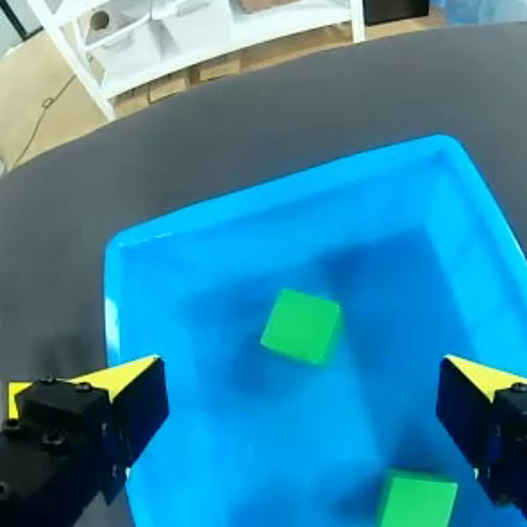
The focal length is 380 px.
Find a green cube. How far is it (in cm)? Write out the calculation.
Pixel: (301, 331)
Endpoints: (270, 316), (334, 337)
Span in the image = √((334 - 270)² + (337 - 316)²) = 67 px
Actual span ≈ 3.1 cm
Distance = focal length × actual span / span in the image = 380 × 3.1 / 67 = 17.6 cm
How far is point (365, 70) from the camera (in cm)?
29.1
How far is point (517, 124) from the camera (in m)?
0.246
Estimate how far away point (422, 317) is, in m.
0.190
